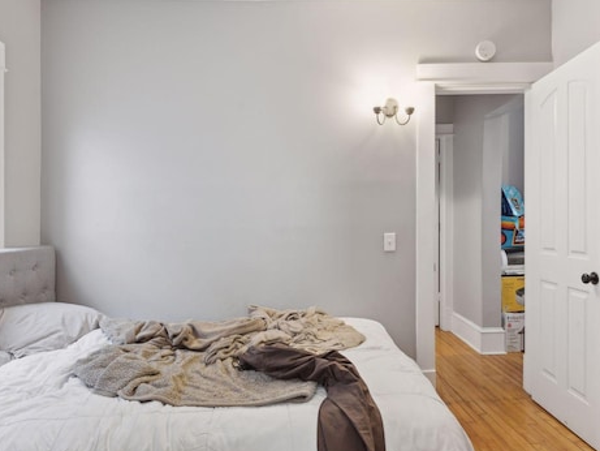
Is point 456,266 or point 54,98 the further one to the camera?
point 456,266

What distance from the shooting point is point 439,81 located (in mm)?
2698

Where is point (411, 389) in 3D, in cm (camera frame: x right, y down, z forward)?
(39, 58, 147)

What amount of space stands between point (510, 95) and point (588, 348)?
2112 millimetres

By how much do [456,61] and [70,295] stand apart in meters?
2.95

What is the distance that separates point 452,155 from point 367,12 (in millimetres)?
2081

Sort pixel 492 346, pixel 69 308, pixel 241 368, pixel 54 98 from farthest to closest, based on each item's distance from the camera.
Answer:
pixel 492 346
pixel 54 98
pixel 69 308
pixel 241 368

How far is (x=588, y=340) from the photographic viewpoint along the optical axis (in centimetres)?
230

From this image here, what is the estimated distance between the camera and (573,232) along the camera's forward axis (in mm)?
2387

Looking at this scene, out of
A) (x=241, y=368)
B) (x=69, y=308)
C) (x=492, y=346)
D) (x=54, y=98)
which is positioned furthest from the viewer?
(x=492, y=346)

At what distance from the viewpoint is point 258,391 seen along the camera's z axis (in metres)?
1.39

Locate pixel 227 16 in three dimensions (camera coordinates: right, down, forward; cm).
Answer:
(-48, -135, 255)

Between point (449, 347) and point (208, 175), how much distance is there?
2.77 meters

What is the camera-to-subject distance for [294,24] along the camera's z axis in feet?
8.52

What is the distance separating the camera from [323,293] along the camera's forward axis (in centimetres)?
265

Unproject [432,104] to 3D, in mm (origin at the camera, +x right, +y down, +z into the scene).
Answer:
(842, -780, 2701)

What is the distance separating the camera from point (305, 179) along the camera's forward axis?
262 centimetres

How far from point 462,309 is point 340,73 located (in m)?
2.69

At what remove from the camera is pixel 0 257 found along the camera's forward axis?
76.6 inches

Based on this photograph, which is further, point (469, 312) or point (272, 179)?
point (469, 312)

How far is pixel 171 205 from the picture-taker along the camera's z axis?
8.27 feet

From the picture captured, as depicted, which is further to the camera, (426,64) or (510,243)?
(510,243)

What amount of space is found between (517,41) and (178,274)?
2.70 meters
